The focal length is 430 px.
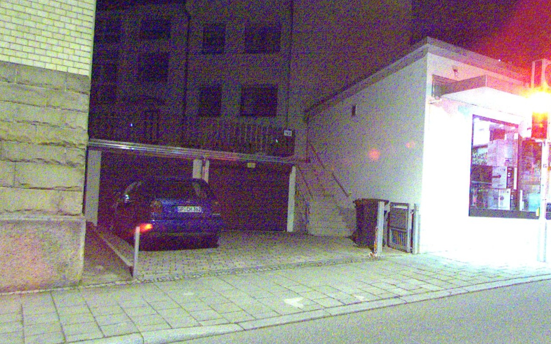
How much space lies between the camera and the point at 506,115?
1042 cm

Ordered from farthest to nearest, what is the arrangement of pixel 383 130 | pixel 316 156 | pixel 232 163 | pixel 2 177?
pixel 316 156
pixel 232 163
pixel 383 130
pixel 2 177

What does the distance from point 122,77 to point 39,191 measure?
1566 centimetres

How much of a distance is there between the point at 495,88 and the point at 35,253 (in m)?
8.27

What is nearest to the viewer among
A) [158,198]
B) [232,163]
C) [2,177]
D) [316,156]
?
[2,177]

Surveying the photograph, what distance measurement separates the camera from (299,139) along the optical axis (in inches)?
690

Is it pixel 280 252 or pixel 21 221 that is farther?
pixel 280 252

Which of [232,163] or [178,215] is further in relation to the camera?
[232,163]

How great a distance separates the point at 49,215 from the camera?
17.8 ft

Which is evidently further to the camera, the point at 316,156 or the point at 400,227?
the point at 316,156

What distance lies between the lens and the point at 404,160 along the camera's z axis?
9.50 metres

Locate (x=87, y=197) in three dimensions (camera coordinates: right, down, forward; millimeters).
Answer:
(-5116, 675, 11804)

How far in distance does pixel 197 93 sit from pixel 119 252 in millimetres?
15219

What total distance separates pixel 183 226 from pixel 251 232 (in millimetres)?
3366

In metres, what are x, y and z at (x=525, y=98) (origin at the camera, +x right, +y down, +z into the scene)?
(5.30, -1.50, 9.13)

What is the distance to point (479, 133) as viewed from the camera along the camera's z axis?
46.6ft

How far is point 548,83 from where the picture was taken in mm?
10307

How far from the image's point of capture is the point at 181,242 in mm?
9024

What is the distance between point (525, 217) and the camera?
1080 centimetres

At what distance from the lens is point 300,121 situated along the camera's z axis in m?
17.5

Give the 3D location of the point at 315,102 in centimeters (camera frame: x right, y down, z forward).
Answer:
(143, -237, 1531)

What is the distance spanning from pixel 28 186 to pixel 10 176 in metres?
0.23

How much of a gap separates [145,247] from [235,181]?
210 inches
